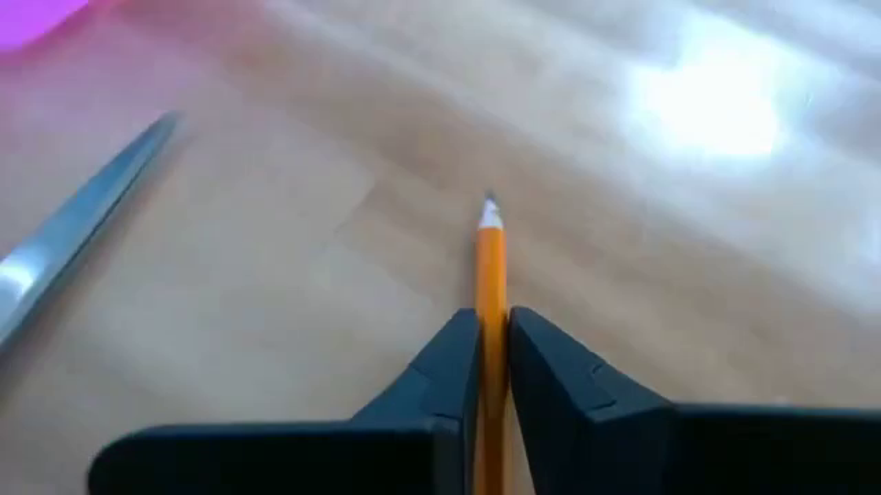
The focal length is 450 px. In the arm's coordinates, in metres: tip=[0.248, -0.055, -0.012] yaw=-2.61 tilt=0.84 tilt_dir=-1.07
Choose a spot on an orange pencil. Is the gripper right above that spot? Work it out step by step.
Orange pencil: at (490, 261)
Spot straight below the gripper: (485, 344)
Offset right in the picture ≈ 0.002 m
Offset up in the picture ≈ 0.021 m
Picture right, in the arm's axes = (cos(yaw), sin(yaw)) = (cos(-2.61), sin(-2.61)) = (-0.862, -0.507)
Picture up, in the arm's axes = (-sin(yaw), cos(yaw)) = (0.507, -0.862)
Move = offset right × picture right + offset up × picture up = 0.002 × (-0.862, -0.507) + 0.021 × (0.507, -0.862) = (0.009, -0.019) m
New position = tip + move = (0.248, -0.055) + (0.009, -0.019) = (0.257, -0.074) m
Length of the move = √(0.009² + (-0.019)²) = 0.021 m
Lined up (within 0.02 m)? 0.021 ≥ 0.02, so no
